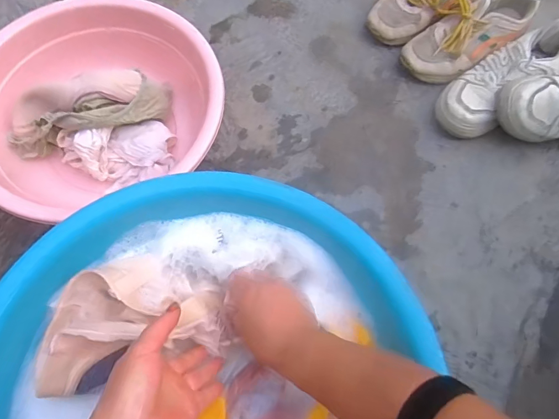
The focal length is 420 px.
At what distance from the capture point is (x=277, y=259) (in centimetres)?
49.0

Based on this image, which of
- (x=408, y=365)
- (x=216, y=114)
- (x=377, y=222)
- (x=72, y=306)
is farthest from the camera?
(x=377, y=222)

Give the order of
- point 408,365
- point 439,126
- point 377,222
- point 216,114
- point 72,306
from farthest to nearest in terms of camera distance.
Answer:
point 439,126, point 377,222, point 216,114, point 72,306, point 408,365

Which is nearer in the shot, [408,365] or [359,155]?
[408,365]

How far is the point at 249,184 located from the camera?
0.481 m

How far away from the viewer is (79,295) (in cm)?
44.2

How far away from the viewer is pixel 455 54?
0.698 meters

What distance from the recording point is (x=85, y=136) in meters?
0.566

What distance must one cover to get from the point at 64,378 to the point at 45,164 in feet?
1.185

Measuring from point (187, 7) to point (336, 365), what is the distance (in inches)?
26.53

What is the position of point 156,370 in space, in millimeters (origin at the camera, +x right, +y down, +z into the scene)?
(-101, 132, 342)

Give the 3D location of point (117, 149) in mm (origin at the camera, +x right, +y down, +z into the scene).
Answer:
(-243, -90, 607)

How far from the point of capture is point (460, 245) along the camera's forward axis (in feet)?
2.082

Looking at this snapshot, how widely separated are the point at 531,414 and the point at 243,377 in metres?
0.337

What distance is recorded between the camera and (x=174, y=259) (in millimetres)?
485

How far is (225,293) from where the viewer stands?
19.36 inches

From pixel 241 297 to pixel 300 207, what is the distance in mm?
120

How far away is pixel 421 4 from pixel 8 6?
0.759m

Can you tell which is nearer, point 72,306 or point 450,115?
point 72,306

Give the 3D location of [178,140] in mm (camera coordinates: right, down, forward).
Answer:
(-162, -111, 653)

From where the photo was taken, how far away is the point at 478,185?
2.227ft

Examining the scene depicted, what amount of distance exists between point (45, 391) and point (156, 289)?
0.140 m
